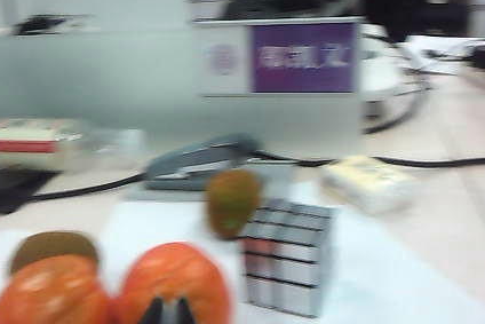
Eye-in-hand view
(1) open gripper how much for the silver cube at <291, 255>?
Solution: around 2.9 in
